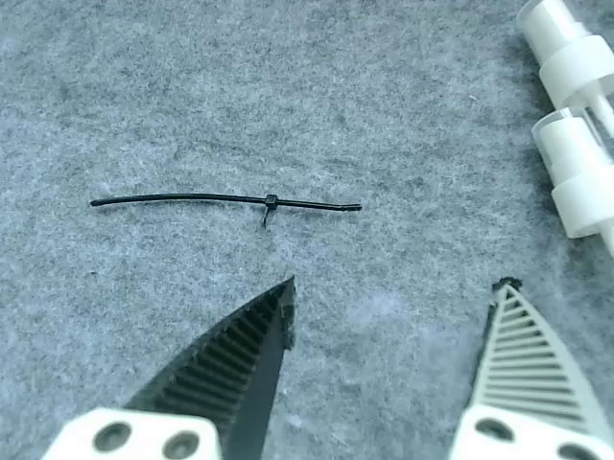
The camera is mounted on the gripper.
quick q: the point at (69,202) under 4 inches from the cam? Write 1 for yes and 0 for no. 0
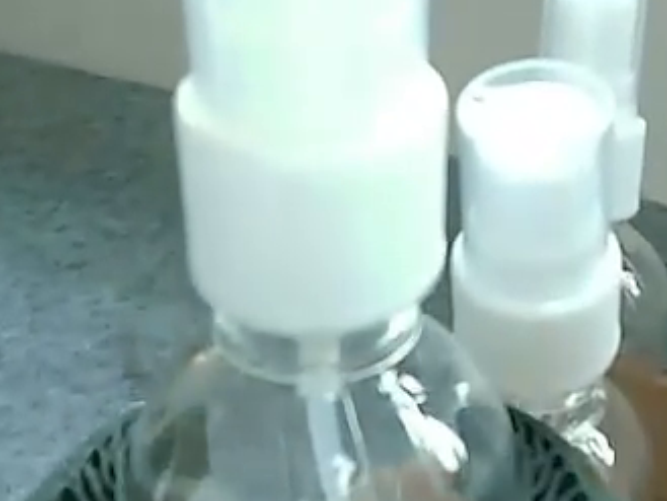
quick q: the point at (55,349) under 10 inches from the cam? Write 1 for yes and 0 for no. 0
